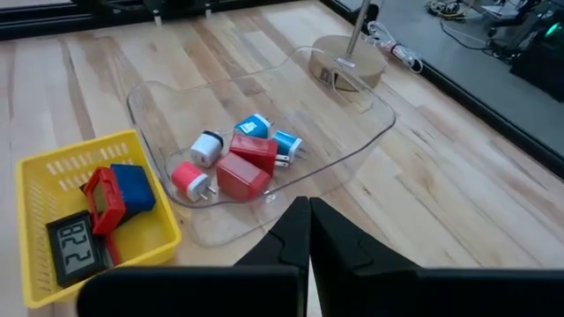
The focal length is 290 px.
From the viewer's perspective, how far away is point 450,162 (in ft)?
1.423

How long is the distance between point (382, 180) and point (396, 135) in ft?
0.335

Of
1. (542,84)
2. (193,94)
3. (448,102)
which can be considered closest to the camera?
(193,94)

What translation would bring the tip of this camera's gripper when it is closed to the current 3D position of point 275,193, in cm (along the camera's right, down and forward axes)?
(-1.9, 2.3, 25.1)

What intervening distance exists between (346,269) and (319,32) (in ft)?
2.217

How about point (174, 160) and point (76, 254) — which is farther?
point (174, 160)

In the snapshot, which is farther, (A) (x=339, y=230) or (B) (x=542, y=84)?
(B) (x=542, y=84)

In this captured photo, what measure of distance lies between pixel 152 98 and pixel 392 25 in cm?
320.5

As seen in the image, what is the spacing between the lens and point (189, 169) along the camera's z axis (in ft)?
1.074

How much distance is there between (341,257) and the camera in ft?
0.211

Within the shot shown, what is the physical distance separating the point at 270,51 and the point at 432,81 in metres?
0.331

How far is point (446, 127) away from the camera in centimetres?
48.6

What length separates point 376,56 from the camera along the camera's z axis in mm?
549

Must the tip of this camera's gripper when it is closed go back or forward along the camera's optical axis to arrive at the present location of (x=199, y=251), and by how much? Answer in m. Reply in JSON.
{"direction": "forward", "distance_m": 0.194}

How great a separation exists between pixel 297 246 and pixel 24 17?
2.356ft

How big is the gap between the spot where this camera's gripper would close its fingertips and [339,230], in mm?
33

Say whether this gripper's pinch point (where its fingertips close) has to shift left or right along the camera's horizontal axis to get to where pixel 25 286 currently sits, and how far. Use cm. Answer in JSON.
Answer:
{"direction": "left", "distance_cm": 20.2}

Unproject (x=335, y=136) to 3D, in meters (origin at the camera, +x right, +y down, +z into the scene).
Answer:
(0.081, -0.037, 0.438)

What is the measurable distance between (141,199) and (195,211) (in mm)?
60

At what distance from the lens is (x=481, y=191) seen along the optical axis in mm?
406

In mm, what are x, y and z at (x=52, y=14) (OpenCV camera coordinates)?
(-436, -277, 538)

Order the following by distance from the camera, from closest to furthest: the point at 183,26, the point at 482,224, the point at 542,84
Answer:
1. the point at 482,224
2. the point at 183,26
3. the point at 542,84

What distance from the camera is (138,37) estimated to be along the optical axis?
0.549 m

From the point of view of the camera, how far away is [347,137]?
440 millimetres

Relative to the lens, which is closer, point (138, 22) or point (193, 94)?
point (193, 94)

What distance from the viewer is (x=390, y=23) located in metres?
3.036

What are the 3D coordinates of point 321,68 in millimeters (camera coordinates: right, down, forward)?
(70, -164, 509)
